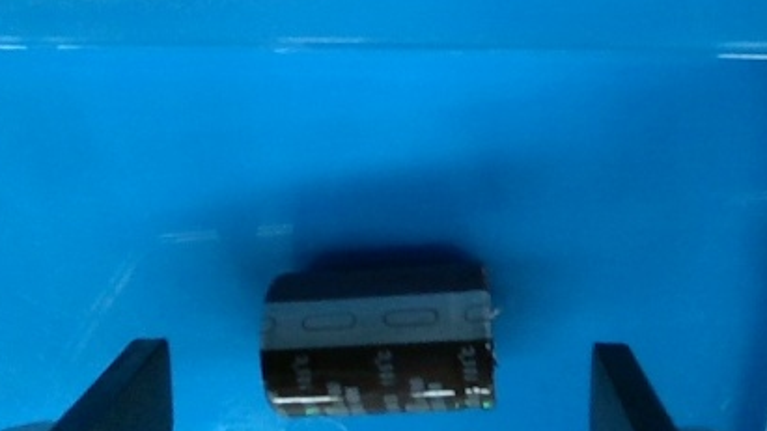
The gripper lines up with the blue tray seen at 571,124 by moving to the right.
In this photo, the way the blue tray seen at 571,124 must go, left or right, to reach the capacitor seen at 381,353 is left.
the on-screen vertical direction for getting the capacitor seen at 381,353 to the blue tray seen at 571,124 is up
